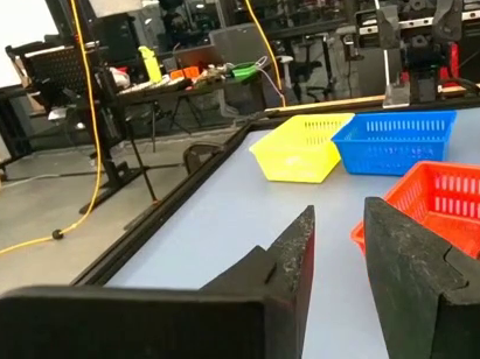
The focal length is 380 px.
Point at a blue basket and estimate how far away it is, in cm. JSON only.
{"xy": [388, 141], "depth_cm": 47.9}
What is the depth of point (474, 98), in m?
0.695
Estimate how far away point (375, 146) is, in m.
0.490
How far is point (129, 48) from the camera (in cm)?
360.8
